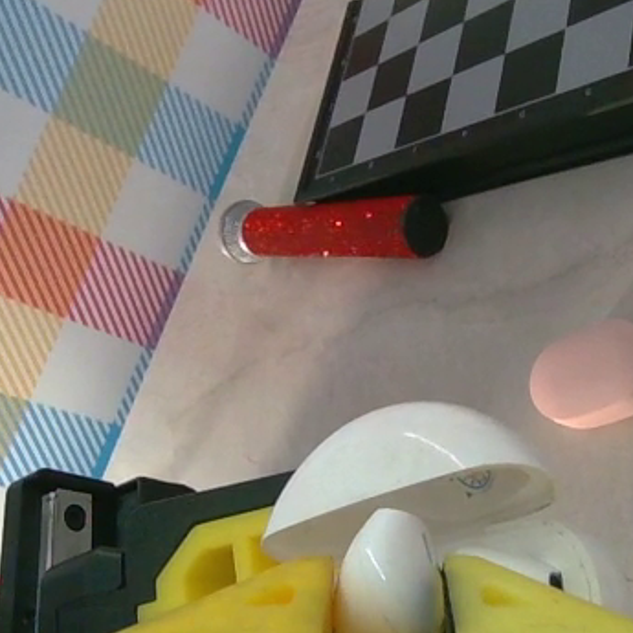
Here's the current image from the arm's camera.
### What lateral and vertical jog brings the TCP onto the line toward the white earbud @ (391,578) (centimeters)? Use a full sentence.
To center the white earbud @ (391,578) on the tool axis, the gripper moves 0.0cm right and 1.3cm up.

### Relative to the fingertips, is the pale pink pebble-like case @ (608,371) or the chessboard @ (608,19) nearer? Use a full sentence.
Of the chessboard and the pale pink pebble-like case, the fingertips are closer to the pale pink pebble-like case.

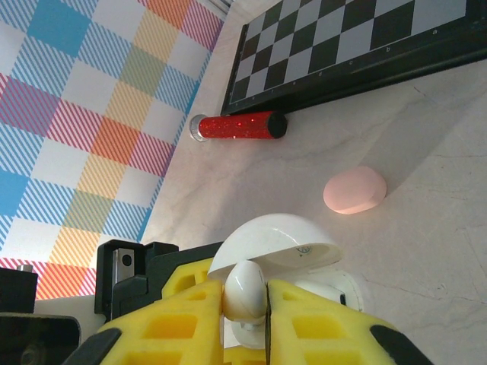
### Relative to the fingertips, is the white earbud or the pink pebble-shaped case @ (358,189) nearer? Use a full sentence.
Of the pink pebble-shaped case and the white earbud, the fingertips are closer to the white earbud.

